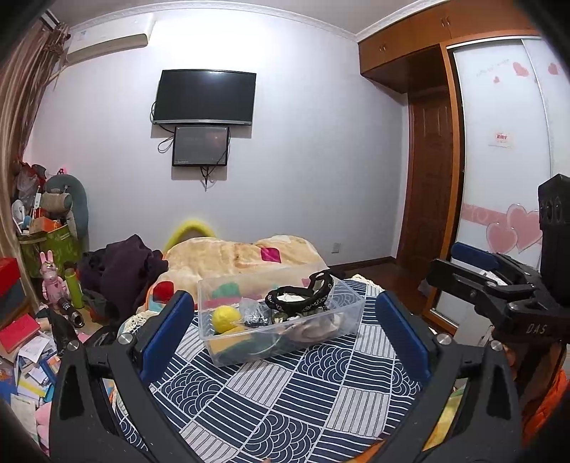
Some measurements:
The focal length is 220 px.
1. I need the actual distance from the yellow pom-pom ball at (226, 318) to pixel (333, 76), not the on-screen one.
approx. 2.13 m
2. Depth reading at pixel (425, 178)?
approx. 1.92 m
